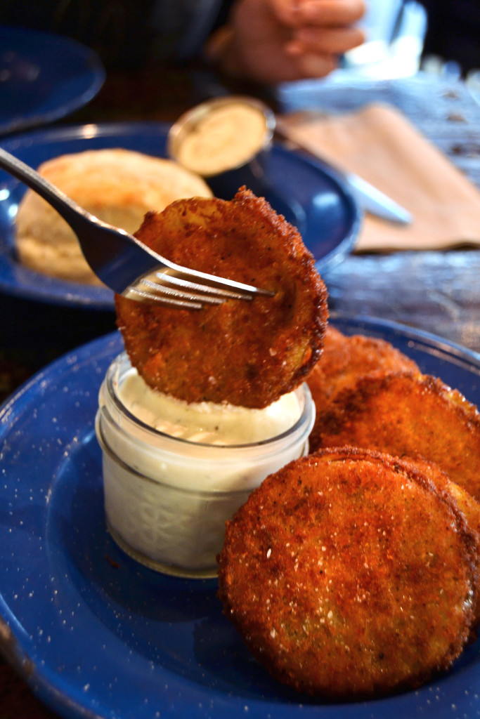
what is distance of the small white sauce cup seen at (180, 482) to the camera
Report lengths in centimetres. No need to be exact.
Approx. 32 cm
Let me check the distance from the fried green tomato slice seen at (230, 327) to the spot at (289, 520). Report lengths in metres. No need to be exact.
Approx. 0.06 m
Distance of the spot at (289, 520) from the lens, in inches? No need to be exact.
Approx. 12 in
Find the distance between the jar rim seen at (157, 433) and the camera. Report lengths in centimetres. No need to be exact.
Approx. 32 cm
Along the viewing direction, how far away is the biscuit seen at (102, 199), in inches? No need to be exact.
Approx. 19 in
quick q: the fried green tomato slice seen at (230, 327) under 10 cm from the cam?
No
